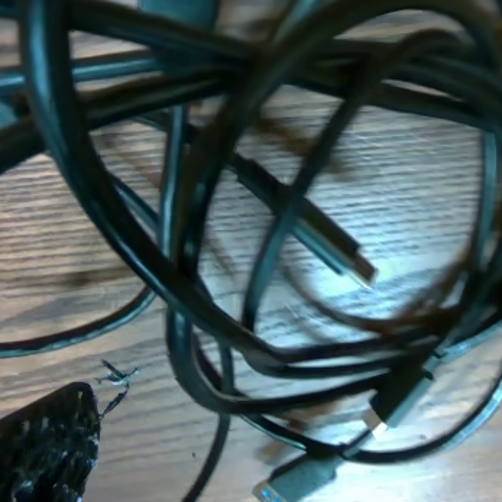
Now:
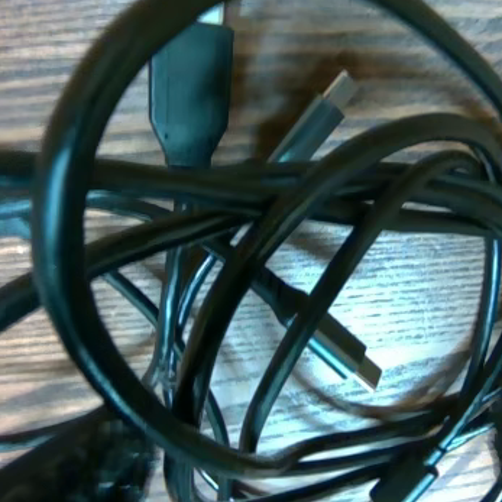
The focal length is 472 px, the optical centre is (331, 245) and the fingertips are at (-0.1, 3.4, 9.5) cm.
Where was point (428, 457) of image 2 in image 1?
[424, 363]
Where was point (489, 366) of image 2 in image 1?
[485, 275]
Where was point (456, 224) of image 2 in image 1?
[445, 109]
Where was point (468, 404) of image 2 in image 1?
[464, 311]
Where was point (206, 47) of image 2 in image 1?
out of view
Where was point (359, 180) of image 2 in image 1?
[343, 52]
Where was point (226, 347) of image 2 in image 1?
[226, 258]
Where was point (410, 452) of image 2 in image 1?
[407, 361]
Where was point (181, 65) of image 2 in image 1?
out of view
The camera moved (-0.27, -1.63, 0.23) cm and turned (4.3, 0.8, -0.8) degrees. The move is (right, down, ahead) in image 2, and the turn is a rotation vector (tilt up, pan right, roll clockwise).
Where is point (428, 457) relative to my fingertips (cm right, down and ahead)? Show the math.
Match in image 1: (424, 363)
Lens distortion: small
With the camera's turn undone = (424, 363) rotated by (-4.3, -0.8, 0.8) degrees = (417, 402)
Shift in y = 402 - 457 = -55 px
Pixels from centre = 402 - 245 = 157 px
Depth = (focal length * move down - pixels from centre * move ahead) / shift = (472 * (-1.63) - 157 * 0.23) / (-55) = (-769.36 - 36.11) / (-55) = -805.47 / (-55) = 14.6 cm
Right of the camera = (x - centre x) * depth / focal length = (428 - 331) * 14.6 / 472 = 3.0 cm
Down from the camera = (y - centre y) * depth / focal length = (457 - 245) * 14.6 / 472 = 6.6 cm
From the fingertips = (right, down, depth) - fingertips = (3.0, 6.6, 14.6) - (-0.1, 3.4, 9.5) = (3.1, 3.2, 5.1) cm
Would the fingertips close on that exact spot? no
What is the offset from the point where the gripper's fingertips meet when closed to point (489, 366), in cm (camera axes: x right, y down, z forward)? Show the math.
Match in image 1: (485, 275)
Lens distortion: small
With the camera's turn undone = (485, 275) rotated by (-4.3, -0.8, 0.8) degrees = (478, 313)
Shift in y = 313 - 366 = -53 px
Pixels from centre = 313 - 245 = 68 px
Depth = (focal length * move down - pixels from centre * move ahead) / shift = (472 * (-1.63) - 68 * 0.23) / (-53) = (-769.36 - 15.64) / (-53) = -785 / (-53) = 14.8 cm
Right of the camera = (x - centre x) * depth / focal length = (489 - 331) * 14.8 / 472 = 5.0 cm
Down from the camera = (y - centre y) * depth / focal length = (366 - 245) * 14.8 / 472 = 3.8 cm
From the fingertips = (right, down, depth) - fingertips = (5.0, 3.8, 14.8) - (-0.1, 3.4, 9.5) = (5.1, 0.4, 5.3) cm
Would the fingertips close on that exact spot? no
